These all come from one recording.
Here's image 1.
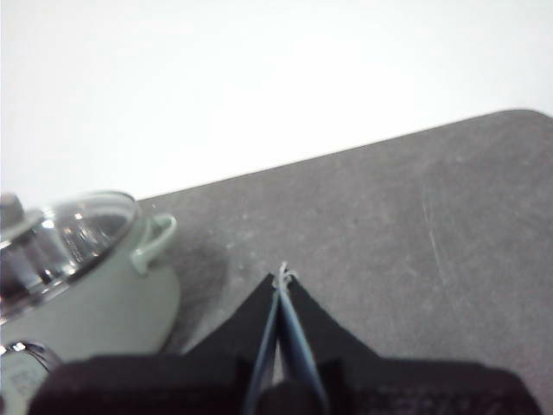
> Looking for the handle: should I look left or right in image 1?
left
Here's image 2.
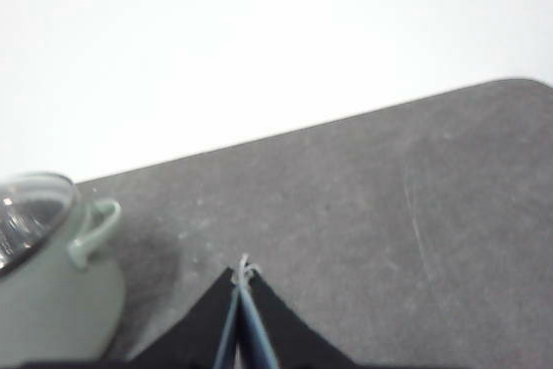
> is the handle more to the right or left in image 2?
left
